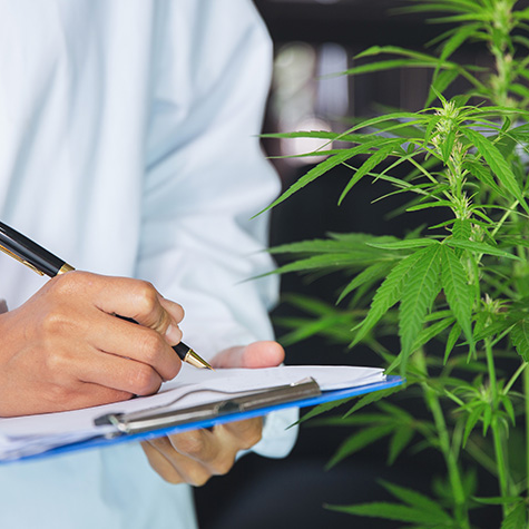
- farther one between the pen and the metal clipboard clip seen at [207, 409]: the pen
- the blue clipboard seen at [199, 420] camera distance: 498 millimetres
- the metal clipboard clip seen at [207, 409] length: 97 millimetres
